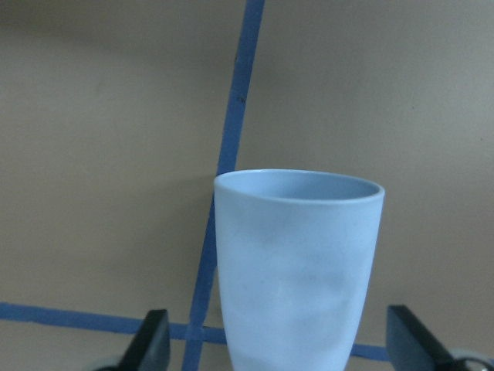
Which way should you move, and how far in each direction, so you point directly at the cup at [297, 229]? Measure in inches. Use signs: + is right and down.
(+0.3, -1.6)
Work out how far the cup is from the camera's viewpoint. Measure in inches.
5.9
